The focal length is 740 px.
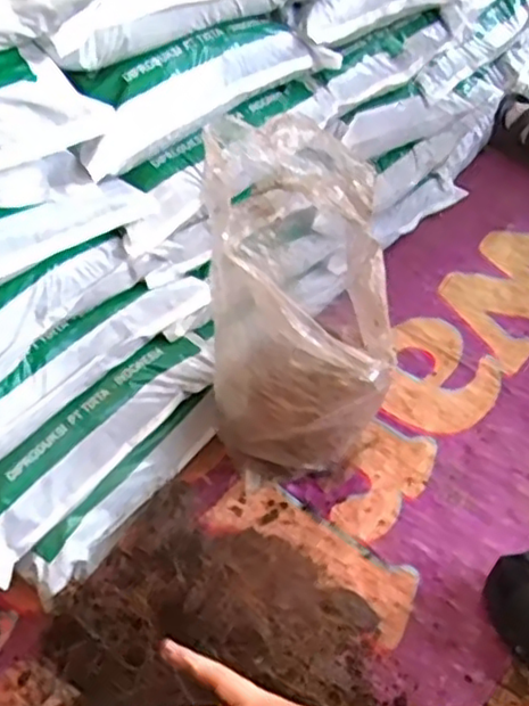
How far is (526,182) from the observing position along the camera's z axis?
115.8 cm

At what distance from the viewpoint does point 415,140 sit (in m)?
1.06

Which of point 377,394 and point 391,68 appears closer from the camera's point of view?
point 377,394

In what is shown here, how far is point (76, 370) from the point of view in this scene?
2.543 feet

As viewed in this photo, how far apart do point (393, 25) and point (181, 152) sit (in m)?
0.38

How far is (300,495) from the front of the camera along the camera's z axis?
0.88 m

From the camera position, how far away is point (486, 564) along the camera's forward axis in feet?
2.60

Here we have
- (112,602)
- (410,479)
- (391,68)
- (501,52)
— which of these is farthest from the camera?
(501,52)

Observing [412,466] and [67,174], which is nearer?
[67,174]

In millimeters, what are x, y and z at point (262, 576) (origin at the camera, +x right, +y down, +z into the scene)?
(-2, 226, 778)

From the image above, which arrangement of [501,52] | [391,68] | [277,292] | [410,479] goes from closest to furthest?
[277,292]
[410,479]
[391,68]
[501,52]

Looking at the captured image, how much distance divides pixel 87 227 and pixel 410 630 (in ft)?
1.67

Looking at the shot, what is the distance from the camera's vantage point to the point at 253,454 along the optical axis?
85.6 centimetres

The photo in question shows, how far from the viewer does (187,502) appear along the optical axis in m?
0.89

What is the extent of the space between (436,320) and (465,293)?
6.4 cm

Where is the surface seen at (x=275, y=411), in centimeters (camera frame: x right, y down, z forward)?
(1.2, 6.1, 78.4)

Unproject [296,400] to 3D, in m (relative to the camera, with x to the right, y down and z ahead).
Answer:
(0.033, 0.047, 0.756)

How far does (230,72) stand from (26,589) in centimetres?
59.0

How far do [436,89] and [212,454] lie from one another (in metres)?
0.62

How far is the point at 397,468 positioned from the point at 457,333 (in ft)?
0.75

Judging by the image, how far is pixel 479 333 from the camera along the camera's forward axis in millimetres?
994

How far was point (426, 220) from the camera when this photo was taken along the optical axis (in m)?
1.17
